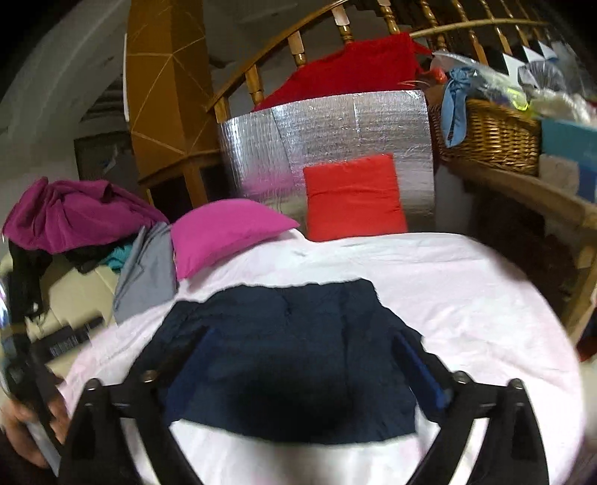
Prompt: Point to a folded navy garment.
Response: (291, 359)

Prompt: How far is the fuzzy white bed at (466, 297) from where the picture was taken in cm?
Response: Close to 40.1 centimeters.

